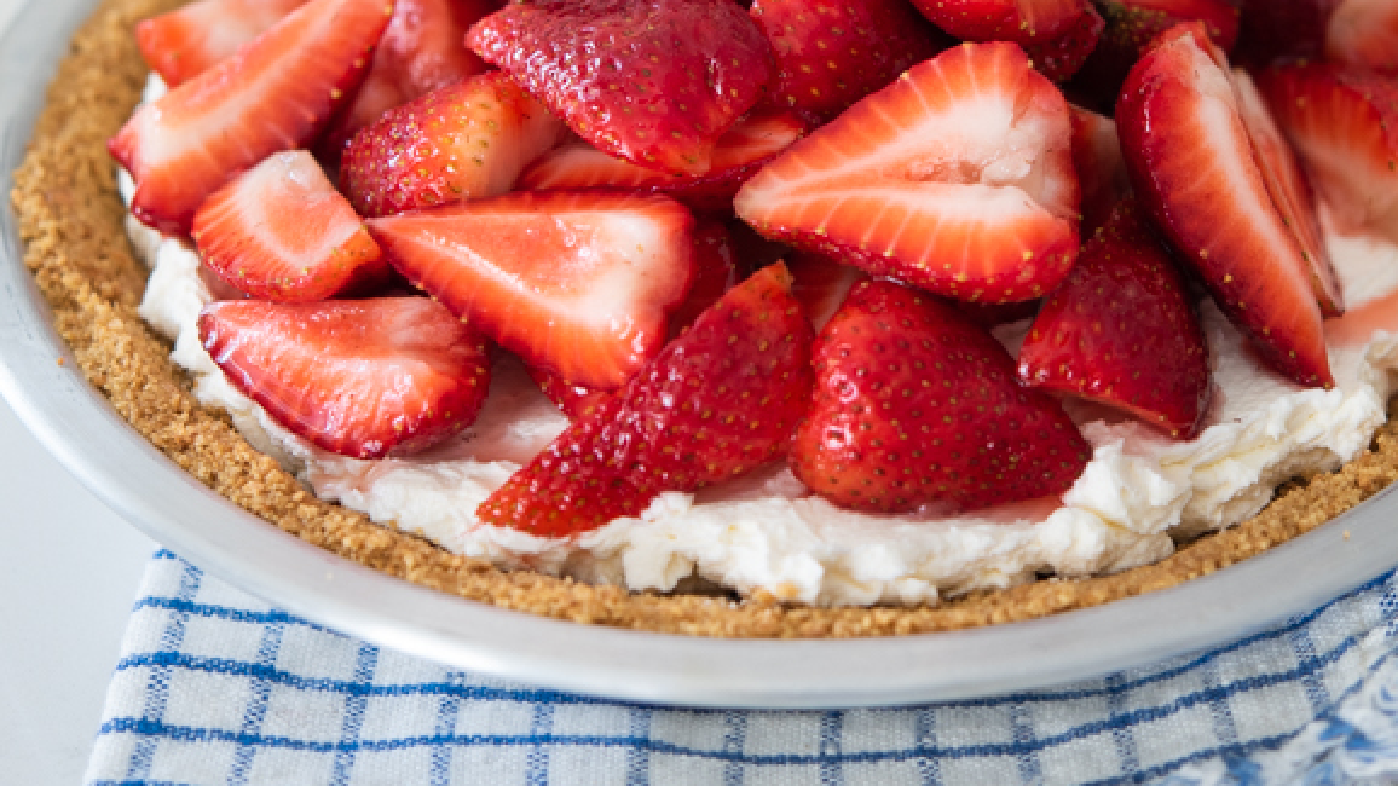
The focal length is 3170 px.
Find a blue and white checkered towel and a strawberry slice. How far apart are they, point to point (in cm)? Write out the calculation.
Blue and white checkered towel: pixel (855, 782), depth ≈ 43.3 cm
Strawberry slice: pixel (1217, 201), depth ≈ 46.3 cm
Offset across the image ≈ 9.4 cm
Depth offset = 46.3 - 43.3 = 3.0 cm
Total distance = √(offset across the image² + depth offset²) = √(9.4² + 3.0²) = 9.9 cm
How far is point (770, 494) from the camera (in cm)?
44.8
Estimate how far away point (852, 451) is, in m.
0.44
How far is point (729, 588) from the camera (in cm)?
43.9
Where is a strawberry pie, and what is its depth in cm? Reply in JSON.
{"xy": [792, 194], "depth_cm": 45.9}
